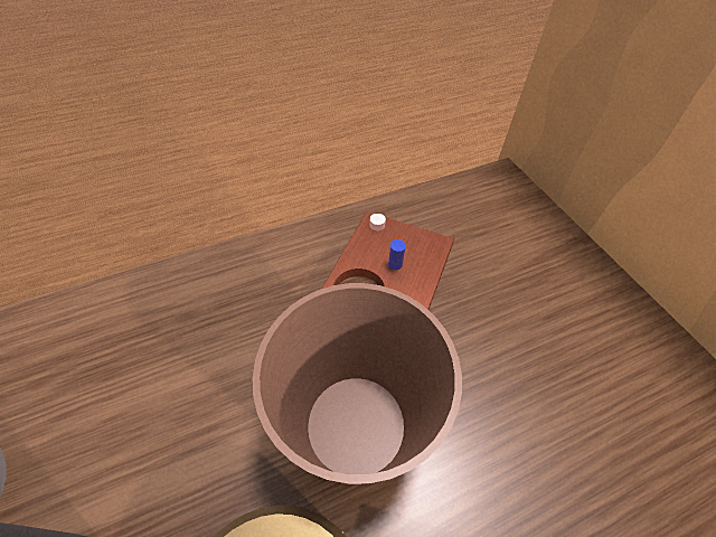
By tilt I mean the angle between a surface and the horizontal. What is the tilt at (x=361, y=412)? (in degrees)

0

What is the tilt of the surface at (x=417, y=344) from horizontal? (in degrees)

81

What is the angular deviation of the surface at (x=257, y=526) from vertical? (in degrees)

90

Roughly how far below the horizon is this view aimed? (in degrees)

53

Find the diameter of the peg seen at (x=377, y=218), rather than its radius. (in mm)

12

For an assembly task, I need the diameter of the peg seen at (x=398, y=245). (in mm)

11

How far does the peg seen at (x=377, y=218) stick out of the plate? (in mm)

7

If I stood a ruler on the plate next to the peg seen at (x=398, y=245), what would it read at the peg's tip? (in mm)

22

